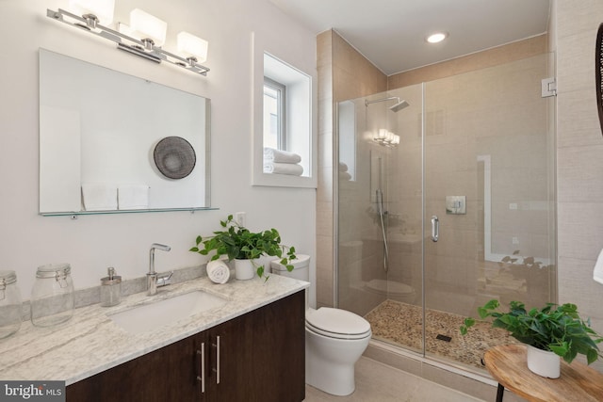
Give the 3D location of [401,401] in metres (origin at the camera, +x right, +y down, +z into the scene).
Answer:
(0.59, 1.19, 1.75)

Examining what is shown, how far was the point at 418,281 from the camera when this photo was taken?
251 centimetres

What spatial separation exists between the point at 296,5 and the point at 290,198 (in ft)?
4.55

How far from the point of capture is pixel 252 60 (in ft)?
6.33

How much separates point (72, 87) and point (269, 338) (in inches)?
54.1

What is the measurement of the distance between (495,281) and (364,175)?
4.25ft

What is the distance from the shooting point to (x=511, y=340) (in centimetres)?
218

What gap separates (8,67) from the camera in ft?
3.51

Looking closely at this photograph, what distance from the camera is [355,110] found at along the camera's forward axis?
252 cm

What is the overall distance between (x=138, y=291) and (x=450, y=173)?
2.28 metres

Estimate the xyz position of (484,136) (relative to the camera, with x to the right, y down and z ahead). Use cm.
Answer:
(138, -48, 223)

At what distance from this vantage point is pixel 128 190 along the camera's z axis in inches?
54.1

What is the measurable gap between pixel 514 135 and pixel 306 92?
61.5 inches

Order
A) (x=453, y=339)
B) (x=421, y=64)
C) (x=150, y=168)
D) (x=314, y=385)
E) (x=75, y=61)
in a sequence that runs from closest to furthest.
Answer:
(x=75, y=61) < (x=150, y=168) < (x=314, y=385) < (x=453, y=339) < (x=421, y=64)

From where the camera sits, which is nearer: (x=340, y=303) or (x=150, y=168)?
(x=150, y=168)

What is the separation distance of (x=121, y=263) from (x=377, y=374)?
5.77ft

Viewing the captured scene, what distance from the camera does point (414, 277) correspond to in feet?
8.41

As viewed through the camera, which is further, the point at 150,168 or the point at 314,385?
the point at 314,385

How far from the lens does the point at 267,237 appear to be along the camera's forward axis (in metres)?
1.68

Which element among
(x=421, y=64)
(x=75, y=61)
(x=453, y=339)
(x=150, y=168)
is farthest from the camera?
(x=421, y=64)

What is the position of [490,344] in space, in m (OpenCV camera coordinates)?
(1.39, 1.05, 2.17)

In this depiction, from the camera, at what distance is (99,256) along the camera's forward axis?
129 centimetres
